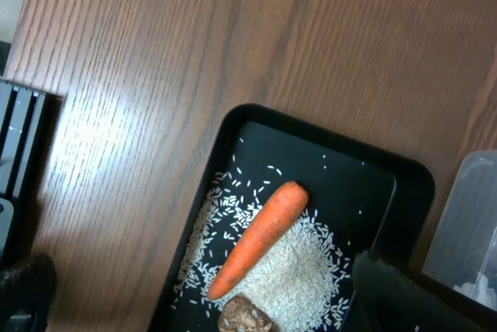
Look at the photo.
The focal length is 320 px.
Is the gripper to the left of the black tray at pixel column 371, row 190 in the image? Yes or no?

yes

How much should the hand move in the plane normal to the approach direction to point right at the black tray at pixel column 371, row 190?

right by 15.8 cm, then down by 8.8 cm

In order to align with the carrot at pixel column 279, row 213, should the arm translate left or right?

right

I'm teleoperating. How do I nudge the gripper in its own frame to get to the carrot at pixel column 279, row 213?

right by 6.5 cm, then down by 9.5 cm, then forward by 15.6 cm

